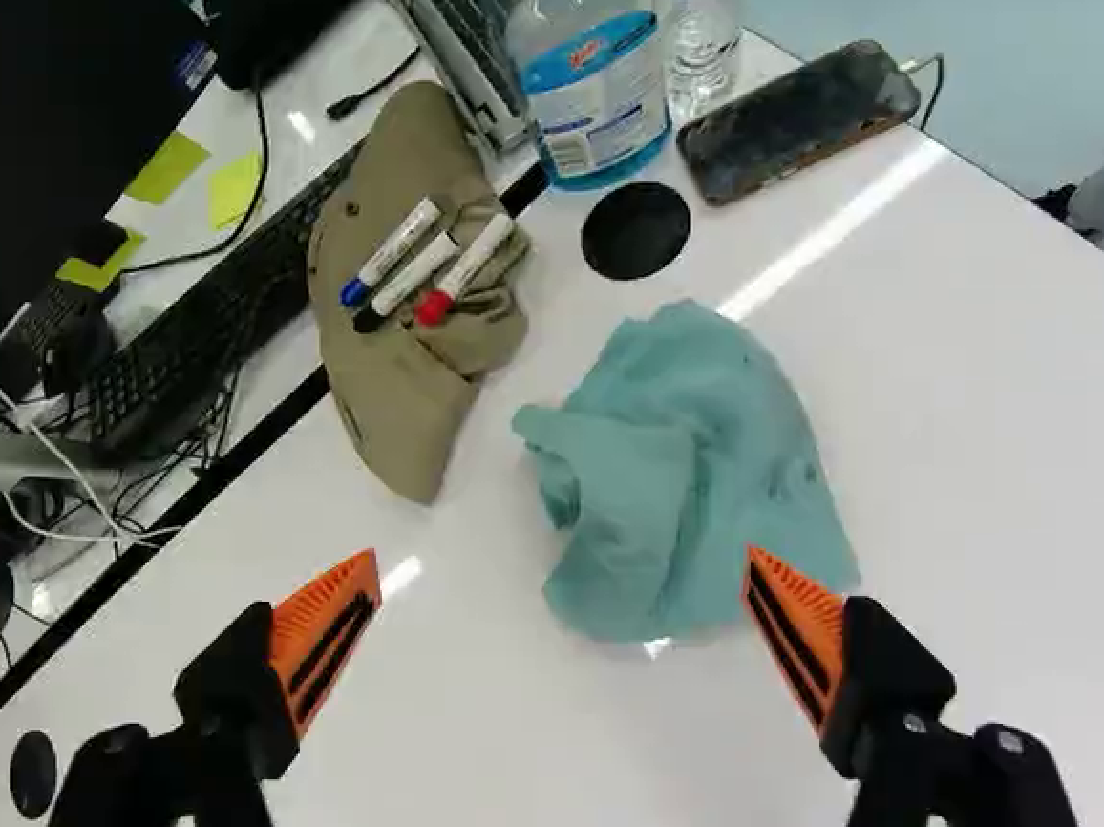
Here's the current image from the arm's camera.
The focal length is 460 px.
> Of the two, the green towel and the phone, which one is farther back? Answer in a sentence.
The phone is the more distant one.
> What size is the phone along its longest edge? Tell me briefly.
Around 16.5 cm long.
> What distance is the blue-liquid bottle from the camera at? Tell me briefly.
Depth: 32.0 cm.
> What's the camera depth reading for the brown cap? Tell me briefly.
37.6 cm.
